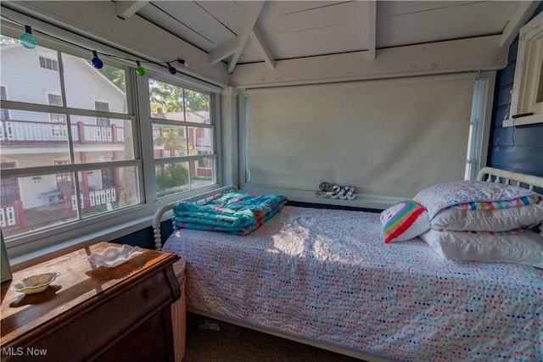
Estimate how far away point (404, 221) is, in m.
1.470
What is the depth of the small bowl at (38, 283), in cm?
87.4
